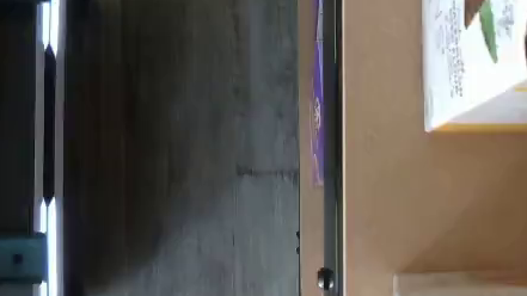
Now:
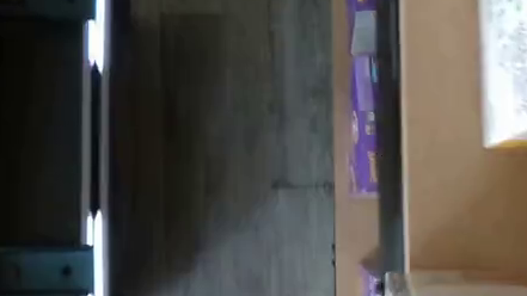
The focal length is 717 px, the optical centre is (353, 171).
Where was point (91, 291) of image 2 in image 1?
[44, 280]
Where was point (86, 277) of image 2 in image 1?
[39, 265]
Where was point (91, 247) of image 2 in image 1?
[44, 235]
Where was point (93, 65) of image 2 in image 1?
[47, 47]
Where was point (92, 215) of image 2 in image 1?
[46, 202]
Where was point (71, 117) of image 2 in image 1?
[23, 101]
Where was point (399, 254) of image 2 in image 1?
[340, 240]
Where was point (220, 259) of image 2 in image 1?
[183, 247]
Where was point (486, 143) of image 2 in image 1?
[427, 127]
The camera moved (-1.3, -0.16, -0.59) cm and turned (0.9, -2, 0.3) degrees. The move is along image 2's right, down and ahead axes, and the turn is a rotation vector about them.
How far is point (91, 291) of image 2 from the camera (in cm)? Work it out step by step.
In image 1: (44, 280)
Lens distortion: small
Without the rotation = (44, 280) rotated by (-0.9, 2, -0.3) degrees = (73, 291)
Shift in x = 73 - 91 = -18 px
Pixels from centre = 73 - 353 = -280 px
Depth = (focal length * move right - pixels from centre * move ahead) / shift = (717 * (-1.3) - (-280) * (-0.59)) / (-18) = (-932.1 - 165.2) / (-18) = -1097.3 / (-18) = 61.0 cm
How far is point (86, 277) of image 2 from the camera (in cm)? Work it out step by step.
In image 1: (39, 265)
Lens distortion: small
Without the rotation = (39, 265) rotated by (-0.9, 2, -0.3) degrees = (68, 277)
Shift in x = 68 - 86 = -18 px
Pixels from centre = 68 - 353 = -285 px
Depth = (focal length * move right - pixels from centre * move ahead) / shift = (717 * (-1.3) - (-285) * (-0.59)) / (-18) = (-932.1 - 168.15) / (-18) = -1100.25 / (-18) = 61.1 cm
